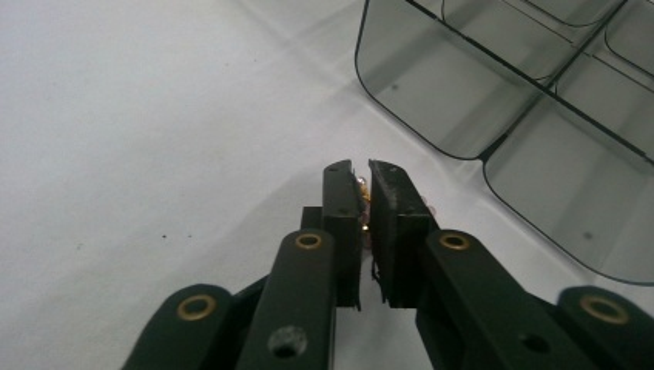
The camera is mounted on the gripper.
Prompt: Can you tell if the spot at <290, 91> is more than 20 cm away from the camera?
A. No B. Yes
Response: A.

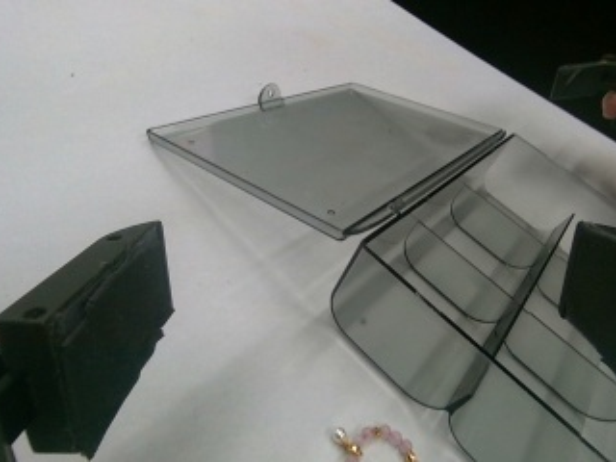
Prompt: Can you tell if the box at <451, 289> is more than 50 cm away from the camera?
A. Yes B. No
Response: B.

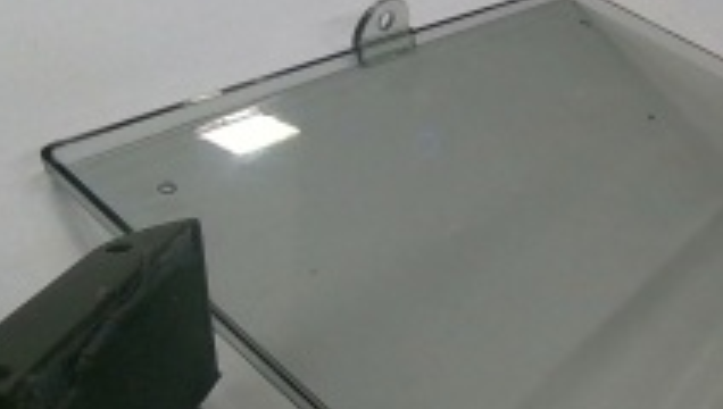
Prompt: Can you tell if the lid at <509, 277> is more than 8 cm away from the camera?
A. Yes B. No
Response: A.

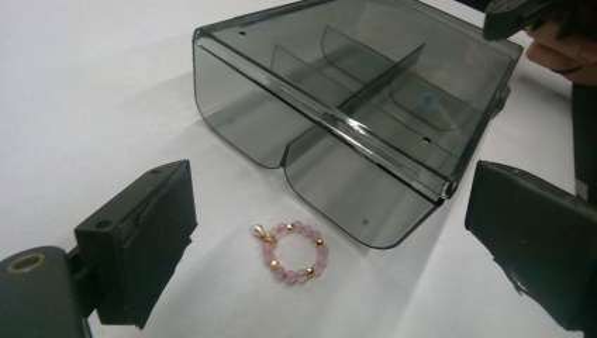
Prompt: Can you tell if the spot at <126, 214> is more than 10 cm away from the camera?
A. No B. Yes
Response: A.

